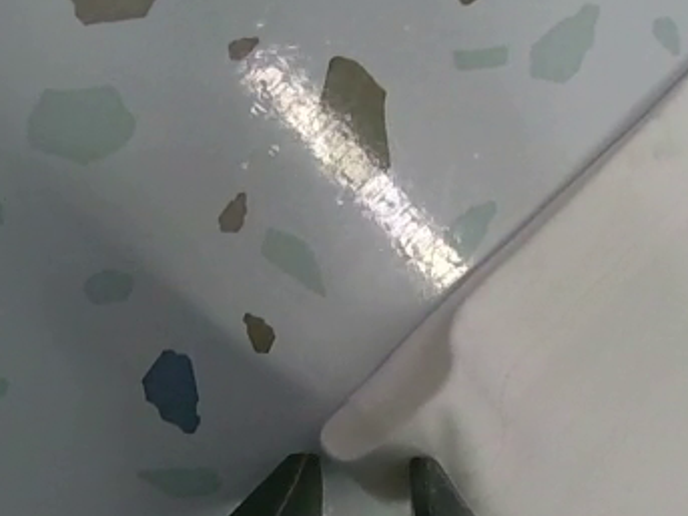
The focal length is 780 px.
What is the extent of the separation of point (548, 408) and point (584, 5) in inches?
3.16

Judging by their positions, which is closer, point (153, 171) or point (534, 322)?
point (153, 171)

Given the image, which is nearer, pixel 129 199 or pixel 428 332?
pixel 129 199

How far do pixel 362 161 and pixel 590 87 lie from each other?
4.7cm

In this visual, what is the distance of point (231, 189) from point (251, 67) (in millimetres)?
20

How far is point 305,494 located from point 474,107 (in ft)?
0.245

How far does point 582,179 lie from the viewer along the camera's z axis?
0.501ft

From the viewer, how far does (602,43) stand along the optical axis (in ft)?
0.483

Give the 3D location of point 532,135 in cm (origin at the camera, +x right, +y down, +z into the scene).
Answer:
(3.5, -2.3, 14.7)

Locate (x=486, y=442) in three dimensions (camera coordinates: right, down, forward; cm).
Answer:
(3.0, 3.9, 16.0)

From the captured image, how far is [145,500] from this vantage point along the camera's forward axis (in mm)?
140

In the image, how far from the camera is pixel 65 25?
121mm

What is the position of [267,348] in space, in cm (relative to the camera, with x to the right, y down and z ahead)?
(-1.3, 1.6, 14.1)

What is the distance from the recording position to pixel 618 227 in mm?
157

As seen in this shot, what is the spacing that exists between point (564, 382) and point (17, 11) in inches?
4.72

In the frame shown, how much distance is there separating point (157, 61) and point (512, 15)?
0.201ft

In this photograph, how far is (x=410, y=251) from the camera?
14.5 cm

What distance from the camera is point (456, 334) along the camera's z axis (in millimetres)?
152

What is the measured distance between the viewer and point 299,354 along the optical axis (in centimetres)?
14.3

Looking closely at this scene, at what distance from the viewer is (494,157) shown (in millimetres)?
146

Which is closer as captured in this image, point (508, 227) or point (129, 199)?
point (129, 199)
